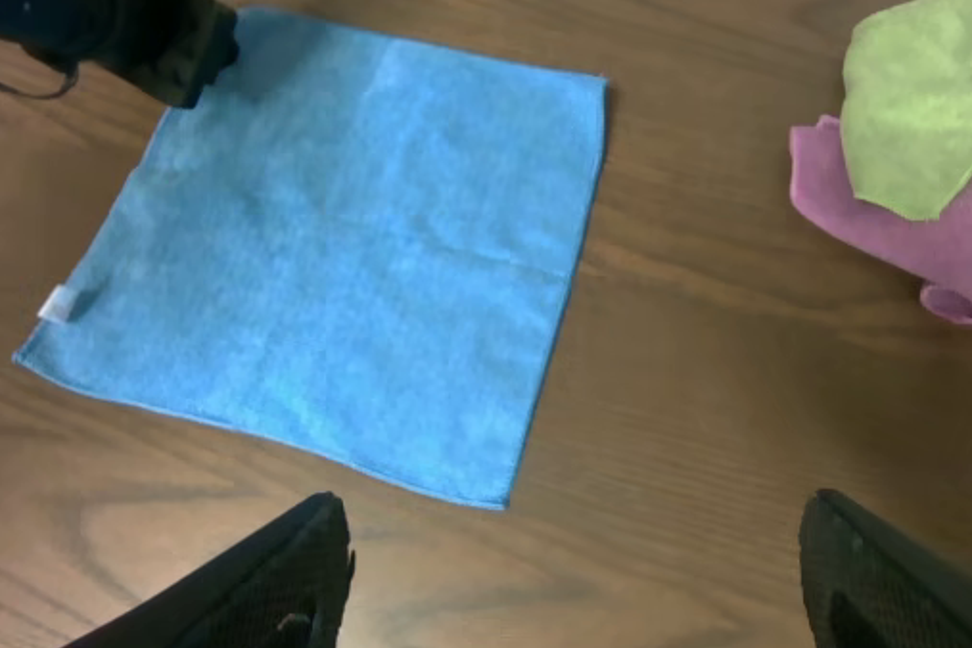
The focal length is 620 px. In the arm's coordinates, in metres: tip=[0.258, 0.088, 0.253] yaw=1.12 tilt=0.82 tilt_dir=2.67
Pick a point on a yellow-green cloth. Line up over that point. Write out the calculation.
Yellow-green cloth: at (951, 81)
Where the gripper would land: (560, 560)
Gap right in the image ≈ 0.256 m
Gap up in the image ≈ 0.294 m
Image right, in the arm's axes = (cos(yaw), sin(yaw)) = (cos(1.12), sin(1.12)) = (0.436, 0.900)
Image up, in the arm's axes = (-sin(yaw), cos(yaw)) = (-0.900, 0.436)
Move = gap right × image right + gap up × image up = 0.256 × (0.436, 0.900) + 0.294 × (-0.900, 0.436) = (-0.153, 0.359) m
Target = tip + move = (0.258, 0.088) + (-0.153, 0.359) = (0.105, 0.447) m
Length of the move = √((-0.153)² + 0.359²) = 0.390 m
Already lined up (within 0.02 m)? 0.390 ≥ 0.02, so no
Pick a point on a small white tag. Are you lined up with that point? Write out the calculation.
Small white tag: at (58, 307)
Where the gripper would land: (560, 560)
Gap right in the image ≈ -0.304 m
Gap up in the image ≈ 0.139 m
Image right, in the arm's axes = (cos(yaw), sin(yaw)) = (cos(1.12), sin(1.12)) = (0.436, 0.900)
Image up, in the arm's axes = (-sin(yaw), cos(yaw)) = (-0.900, 0.436)
Move = gap right × image right + gap up × image up = -0.304 × (0.436, 0.900) + 0.139 × (-0.900, 0.436) = (-0.258, -0.213) m
Target = tip + move = (0.258, 0.088) + (-0.258, -0.213) = (0.000, -0.125) m
Length of the move = √((-0.258)² + (-0.213)²) = 0.335 m
Lined up (within 0.02 m)? 0.335 ≥ 0.02, so no
